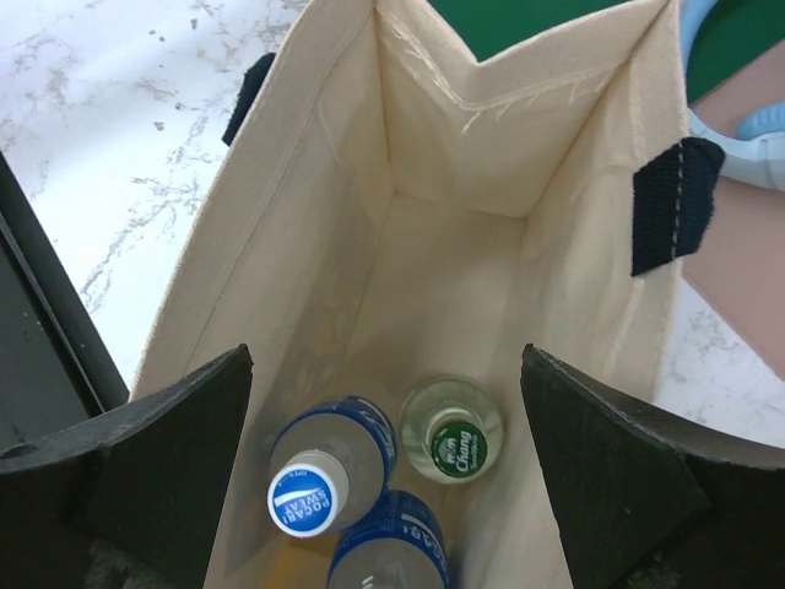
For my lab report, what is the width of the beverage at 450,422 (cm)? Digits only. 5.9
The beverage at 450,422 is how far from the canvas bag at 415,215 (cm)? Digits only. 22.0
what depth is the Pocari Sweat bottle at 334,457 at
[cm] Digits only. 21.7
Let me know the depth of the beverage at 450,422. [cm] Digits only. 23.2
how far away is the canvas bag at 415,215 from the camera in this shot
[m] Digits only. 0.410
